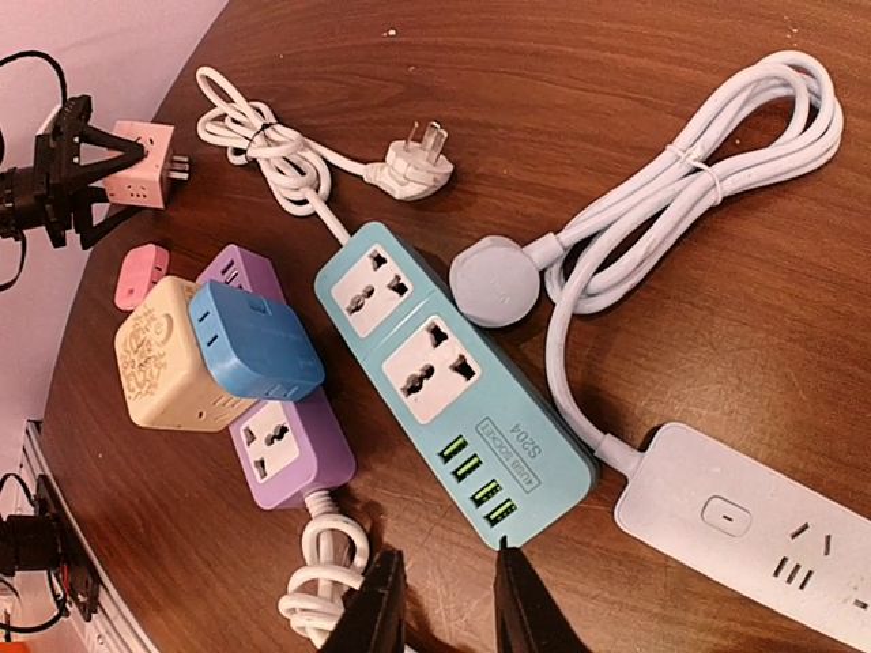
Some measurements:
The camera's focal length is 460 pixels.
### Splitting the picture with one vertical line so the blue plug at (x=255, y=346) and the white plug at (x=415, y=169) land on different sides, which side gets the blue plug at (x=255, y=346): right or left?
left

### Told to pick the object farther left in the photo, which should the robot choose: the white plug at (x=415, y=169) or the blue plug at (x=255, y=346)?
the blue plug

